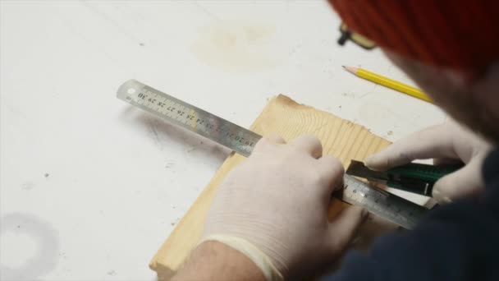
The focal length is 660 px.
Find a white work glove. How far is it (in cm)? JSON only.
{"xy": [441, 152], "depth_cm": 55.9}
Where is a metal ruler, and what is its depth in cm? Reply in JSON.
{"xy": [248, 144], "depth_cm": 61.1}
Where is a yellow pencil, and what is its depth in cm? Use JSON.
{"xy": [389, 83], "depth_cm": 69.1}
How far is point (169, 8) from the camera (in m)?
0.761
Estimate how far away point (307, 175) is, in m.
0.551
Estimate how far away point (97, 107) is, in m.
0.682
